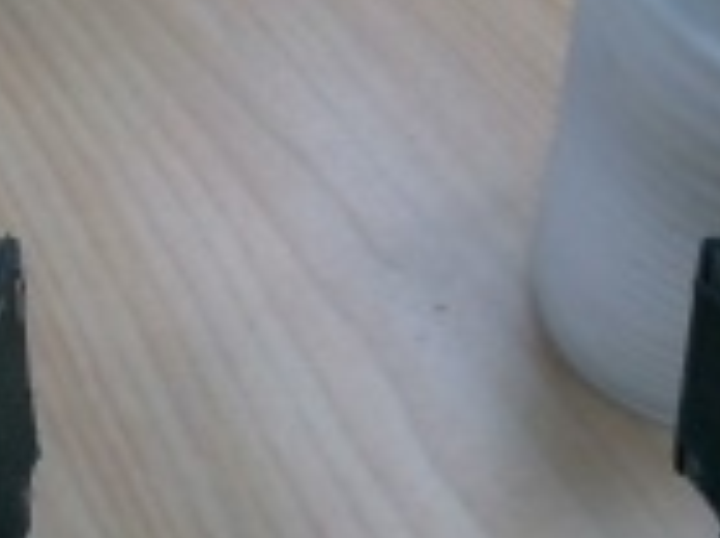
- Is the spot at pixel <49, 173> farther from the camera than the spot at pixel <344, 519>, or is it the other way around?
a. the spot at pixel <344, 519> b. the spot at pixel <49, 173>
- b. the spot at pixel <49, 173>
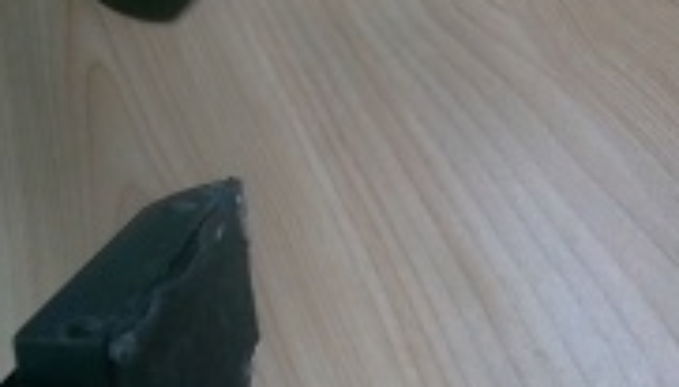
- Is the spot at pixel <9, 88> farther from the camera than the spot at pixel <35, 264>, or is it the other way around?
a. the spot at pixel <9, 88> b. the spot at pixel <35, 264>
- a. the spot at pixel <9, 88>
